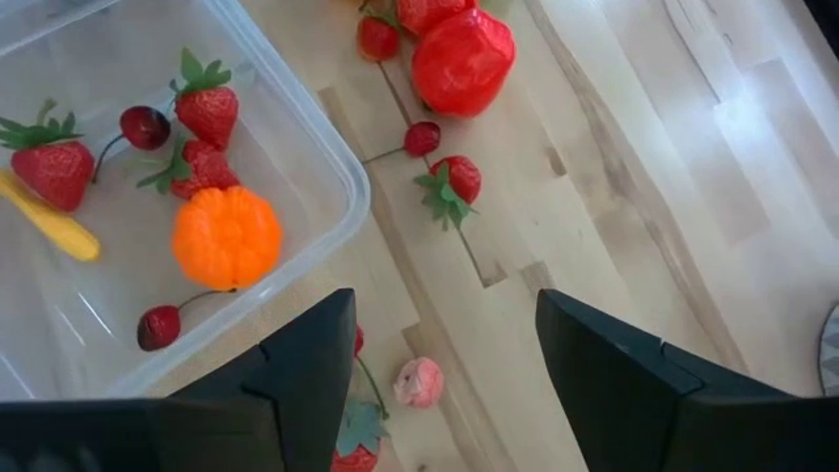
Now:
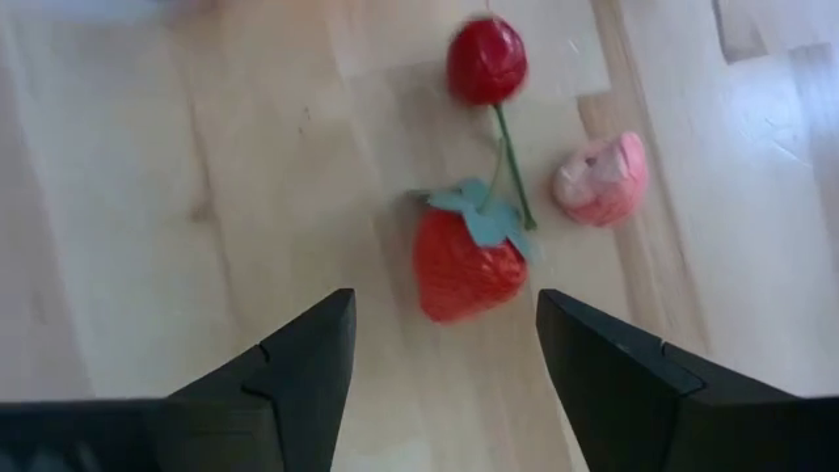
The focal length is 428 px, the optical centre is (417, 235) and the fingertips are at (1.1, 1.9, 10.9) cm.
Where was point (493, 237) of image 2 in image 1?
[351, 447]
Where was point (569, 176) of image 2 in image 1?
[397, 389]
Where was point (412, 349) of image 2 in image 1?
out of view
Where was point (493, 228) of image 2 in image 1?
[352, 440]
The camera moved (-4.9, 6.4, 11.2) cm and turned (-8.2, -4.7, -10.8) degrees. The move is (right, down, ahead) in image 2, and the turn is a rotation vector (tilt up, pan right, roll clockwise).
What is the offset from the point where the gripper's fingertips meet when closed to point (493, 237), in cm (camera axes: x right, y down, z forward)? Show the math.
Same point in image 1: (351, 447)
Lens distortion: small
Without the rotation = (351, 447) rotated by (8.2, 4.7, 10.8) degrees = (359, 362)
Shift in x = 359 − 493 = -134 px
Pixels from centre = 359 − 417 = -58 px
Depth = (focal length × move right − pixels from centre × move ahead) / shift = (428 × (-4.9) − (-58) × 11.2) / (-134) = (-2097.2 − (-649.6)) / (-134) = -1447.6 / (-134) = 10.8 cm
Right of the camera = (x − centre x) × depth / focal length = (493 − 417) × 10.8 / 428 = 1.9 cm
Down from the camera = (y − centre y) × depth / focal length = (237 − 235) × 10.8 / 428 = 0.1 cm
From the fingertips = (right, down, depth) − fingertips = (1.9, 0.1, 10.8) − (1.1, 1.9, 10.9) = (0.8, -1.8, -0.1) cm
Between the fingers? maybe
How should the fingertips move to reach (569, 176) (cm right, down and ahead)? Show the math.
Same point in image 1: (397, 389)
Lens distortion: small
Without the rotation = (397, 389) rotated by (8.2, 4.7, 10.8) degrees = (410, 320)
Shift in x = 410 − 569 = -159 px
Pixels from centre = 410 − 417 = -7 px
Depth = (focal length × move right − pixels from centre × move ahead) / shift = (428 × (-4.9) − (-7) × 11.2) / (-159) = (-2097.2 − (-78.4)) / (-159) = -2018.8 / (-159) = 12.7 cm
Right of the camera = (x − centre x) × depth / focal length = (569 − 417) × 12.7 / 428 = 4.5 cm
Down from the camera = (y − centre y) × depth / focal length = (176 − 235) × 12.7 / 428 = -1.8 cm
From the fingertips = (right, down, depth) − fingertips = (4.5, -1.8, 12.7) − (1.1, 1.9, 10.9) = (3.4, -3.7, 1.8) cm
Between the fingers? no
